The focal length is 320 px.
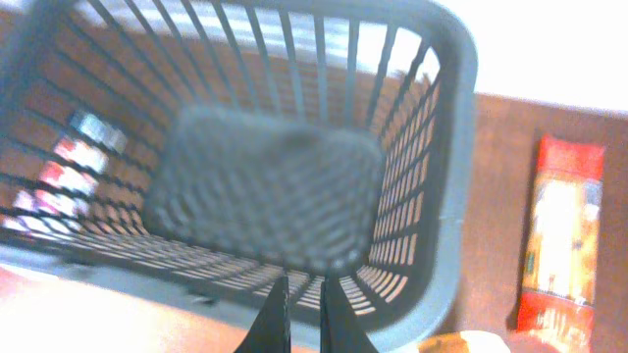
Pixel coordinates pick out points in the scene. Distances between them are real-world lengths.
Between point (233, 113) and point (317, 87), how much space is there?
6.53 inches

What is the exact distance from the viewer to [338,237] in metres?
0.468

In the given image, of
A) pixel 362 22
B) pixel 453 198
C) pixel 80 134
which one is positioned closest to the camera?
pixel 453 198

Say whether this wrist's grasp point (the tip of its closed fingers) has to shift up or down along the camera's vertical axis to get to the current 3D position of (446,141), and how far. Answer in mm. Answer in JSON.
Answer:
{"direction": "up", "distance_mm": 60}

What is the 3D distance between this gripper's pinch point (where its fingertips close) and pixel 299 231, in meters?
0.383

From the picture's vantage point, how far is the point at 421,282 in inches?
8.53

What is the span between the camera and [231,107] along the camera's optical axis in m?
0.528

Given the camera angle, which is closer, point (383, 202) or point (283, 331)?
point (283, 331)

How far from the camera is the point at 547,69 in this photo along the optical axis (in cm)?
47.3

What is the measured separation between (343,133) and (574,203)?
13.66 inches

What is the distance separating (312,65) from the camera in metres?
0.400

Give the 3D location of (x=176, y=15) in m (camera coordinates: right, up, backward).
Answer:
(-0.151, 0.179, -0.352)

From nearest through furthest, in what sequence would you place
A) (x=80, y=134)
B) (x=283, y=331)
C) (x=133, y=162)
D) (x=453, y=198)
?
(x=283, y=331) → (x=453, y=198) → (x=80, y=134) → (x=133, y=162)

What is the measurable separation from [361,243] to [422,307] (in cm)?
25.6

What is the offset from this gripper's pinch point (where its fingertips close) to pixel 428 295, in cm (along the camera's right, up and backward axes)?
(7.7, -4.4, -11.3)

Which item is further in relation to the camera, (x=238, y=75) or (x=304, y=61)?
(x=238, y=75)

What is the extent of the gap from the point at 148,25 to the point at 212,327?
419 mm

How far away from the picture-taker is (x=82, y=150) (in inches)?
15.63

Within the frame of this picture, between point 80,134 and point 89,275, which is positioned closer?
point 89,275

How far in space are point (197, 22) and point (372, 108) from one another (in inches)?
9.62

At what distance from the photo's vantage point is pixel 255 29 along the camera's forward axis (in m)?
0.358

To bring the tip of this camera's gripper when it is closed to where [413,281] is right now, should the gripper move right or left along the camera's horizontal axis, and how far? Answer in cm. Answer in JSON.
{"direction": "right", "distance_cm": 7.3}

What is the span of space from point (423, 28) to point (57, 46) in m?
0.376

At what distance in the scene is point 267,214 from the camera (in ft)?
1.594

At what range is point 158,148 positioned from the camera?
519 mm

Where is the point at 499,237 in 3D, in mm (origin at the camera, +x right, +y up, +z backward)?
(285, -94, -477)

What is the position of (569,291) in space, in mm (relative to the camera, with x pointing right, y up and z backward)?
(342, -154, -417)
